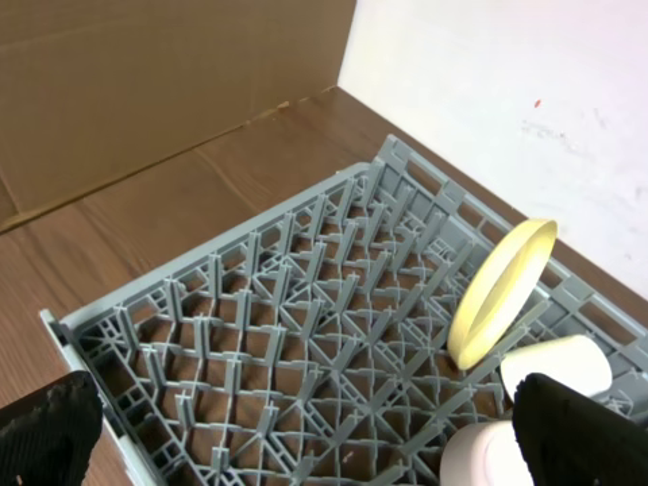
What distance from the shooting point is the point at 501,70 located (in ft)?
2.156

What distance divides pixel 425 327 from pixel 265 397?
220 millimetres

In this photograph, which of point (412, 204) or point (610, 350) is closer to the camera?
point (610, 350)

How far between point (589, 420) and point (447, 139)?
751mm

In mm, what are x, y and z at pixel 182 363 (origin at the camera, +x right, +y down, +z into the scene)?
(-153, 131, 467)

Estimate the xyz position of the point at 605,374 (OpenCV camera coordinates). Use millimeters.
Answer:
(276, 129, 441)

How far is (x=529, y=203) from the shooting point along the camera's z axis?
72.7 cm

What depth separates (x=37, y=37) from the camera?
1.405ft

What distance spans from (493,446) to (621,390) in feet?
0.769

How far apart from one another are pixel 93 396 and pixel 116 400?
0.391 meters

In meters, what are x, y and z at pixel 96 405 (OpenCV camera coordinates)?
(-0.050, 0.036, 0.093)

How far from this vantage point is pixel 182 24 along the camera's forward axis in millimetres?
542

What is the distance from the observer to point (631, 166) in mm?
602

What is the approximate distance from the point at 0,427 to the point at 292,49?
74.4 centimetres

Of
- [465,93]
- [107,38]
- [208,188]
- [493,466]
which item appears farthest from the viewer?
[465,93]

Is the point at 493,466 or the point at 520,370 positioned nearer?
the point at 493,466

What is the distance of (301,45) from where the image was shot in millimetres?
731

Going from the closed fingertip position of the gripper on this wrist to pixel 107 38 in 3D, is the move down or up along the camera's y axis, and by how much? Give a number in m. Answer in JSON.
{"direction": "up", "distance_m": 0.266}

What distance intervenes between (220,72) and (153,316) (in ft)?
1.223

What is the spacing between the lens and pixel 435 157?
2.616 feet

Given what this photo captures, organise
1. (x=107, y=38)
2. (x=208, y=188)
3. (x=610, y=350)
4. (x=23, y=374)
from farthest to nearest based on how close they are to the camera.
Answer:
(x=208, y=188) > (x=610, y=350) > (x=107, y=38) > (x=23, y=374)

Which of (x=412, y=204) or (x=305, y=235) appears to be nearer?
(x=305, y=235)

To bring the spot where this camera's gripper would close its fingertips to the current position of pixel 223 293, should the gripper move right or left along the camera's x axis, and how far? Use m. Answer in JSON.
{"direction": "left", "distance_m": 0.118}

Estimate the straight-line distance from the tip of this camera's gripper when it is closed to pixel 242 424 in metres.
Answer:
0.384

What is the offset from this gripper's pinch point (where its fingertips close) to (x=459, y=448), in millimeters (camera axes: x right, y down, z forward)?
(131, 157, 315)

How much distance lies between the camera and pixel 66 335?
0.377 m

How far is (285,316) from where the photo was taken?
0.524 meters
